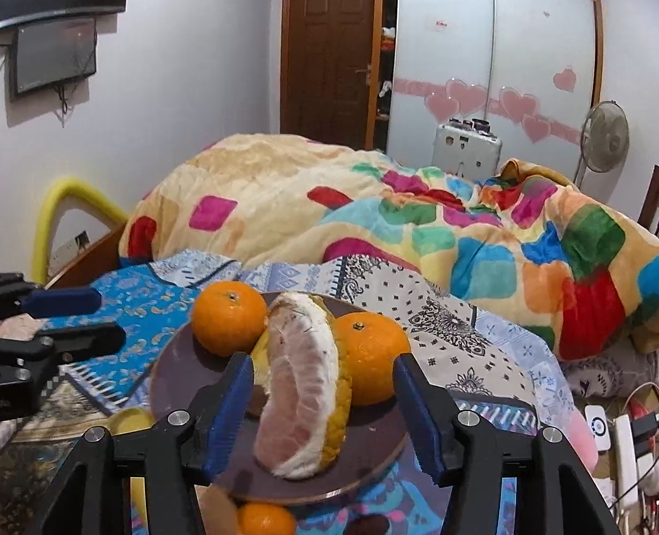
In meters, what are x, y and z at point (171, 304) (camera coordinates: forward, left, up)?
(0.282, 0.164, -0.037)

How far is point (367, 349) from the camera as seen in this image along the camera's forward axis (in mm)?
176

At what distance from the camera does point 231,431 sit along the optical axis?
0.08 meters

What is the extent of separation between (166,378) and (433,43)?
2079 mm

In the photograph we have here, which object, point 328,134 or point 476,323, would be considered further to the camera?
point 328,134

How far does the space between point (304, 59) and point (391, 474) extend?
9.255 ft

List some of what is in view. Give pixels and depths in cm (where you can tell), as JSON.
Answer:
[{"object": "peeled pomelo wedge", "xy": [306, 388], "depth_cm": 15.0}, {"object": "power strip", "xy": [627, 456]}, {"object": "dark round plate", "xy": [184, 369], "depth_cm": 20.6}, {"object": "dark brown fruit", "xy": [369, 529], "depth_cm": 11.6}]

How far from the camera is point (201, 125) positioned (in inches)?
65.81

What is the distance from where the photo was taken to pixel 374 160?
87.9cm

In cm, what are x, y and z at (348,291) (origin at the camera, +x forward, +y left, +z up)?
(36.0, -2.3, -2.9)

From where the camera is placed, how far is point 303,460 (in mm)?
136

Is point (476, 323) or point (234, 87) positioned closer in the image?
point (476, 323)

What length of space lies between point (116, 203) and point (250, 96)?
149.0 centimetres

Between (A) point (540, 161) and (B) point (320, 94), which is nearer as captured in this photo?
(A) point (540, 161)

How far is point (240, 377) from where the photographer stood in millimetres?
98

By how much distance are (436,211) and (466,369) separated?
449 mm

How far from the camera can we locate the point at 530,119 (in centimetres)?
142.8

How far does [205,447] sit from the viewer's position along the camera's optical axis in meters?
0.06
